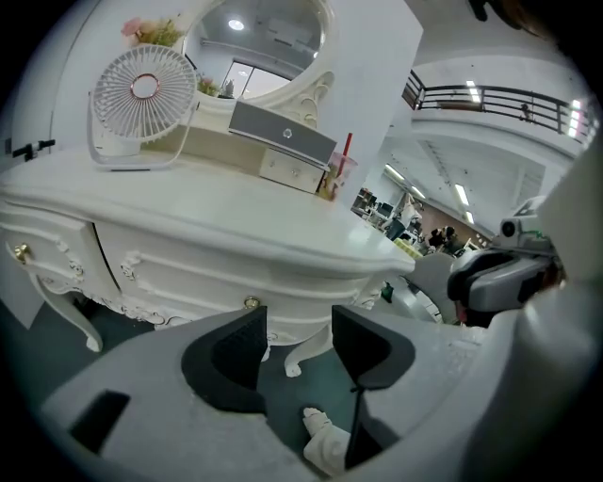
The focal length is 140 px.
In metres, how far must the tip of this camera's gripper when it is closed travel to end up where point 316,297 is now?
0.065

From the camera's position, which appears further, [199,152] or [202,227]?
[199,152]

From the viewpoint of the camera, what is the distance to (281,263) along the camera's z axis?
0.124 metres

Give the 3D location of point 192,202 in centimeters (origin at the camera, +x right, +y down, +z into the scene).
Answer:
(-11.1, -3.6, 12.2)

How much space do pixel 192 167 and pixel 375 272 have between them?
1.231 ft

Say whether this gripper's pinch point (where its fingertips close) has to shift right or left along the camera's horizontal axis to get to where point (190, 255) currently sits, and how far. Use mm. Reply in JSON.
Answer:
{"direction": "left", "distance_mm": 113}

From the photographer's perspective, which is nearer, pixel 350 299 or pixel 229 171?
pixel 350 299

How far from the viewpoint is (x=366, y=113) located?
0.436 m

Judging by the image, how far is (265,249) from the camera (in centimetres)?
11.7

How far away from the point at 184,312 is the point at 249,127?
0.349 m

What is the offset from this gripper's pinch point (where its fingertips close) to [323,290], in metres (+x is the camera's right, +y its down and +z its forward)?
(0.019, 0.012, 0.061)

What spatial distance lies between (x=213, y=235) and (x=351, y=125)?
61.7 cm

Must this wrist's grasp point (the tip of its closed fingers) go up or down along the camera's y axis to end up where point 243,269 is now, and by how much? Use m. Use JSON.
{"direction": "up", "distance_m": 0.022}

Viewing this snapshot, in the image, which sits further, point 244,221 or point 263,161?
point 263,161

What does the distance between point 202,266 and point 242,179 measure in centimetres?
21.5

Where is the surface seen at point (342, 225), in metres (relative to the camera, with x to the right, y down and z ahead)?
(0.073, -0.023, 0.251)

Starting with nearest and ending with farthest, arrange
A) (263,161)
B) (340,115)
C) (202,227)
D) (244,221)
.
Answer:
(202,227), (244,221), (263,161), (340,115)

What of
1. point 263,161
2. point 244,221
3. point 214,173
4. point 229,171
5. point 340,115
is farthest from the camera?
point 340,115

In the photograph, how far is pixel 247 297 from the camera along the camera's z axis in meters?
0.154

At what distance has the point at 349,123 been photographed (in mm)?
444

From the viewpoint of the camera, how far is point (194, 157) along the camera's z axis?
0.996 feet

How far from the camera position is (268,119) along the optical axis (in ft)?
0.793

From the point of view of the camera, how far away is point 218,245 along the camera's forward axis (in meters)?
0.105

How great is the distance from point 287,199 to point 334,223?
0.331 ft

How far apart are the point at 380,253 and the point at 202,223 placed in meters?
0.227

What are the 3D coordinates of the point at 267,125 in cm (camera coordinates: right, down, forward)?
(-7.3, -23.7, 24.9)

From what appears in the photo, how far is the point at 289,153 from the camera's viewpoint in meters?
0.319
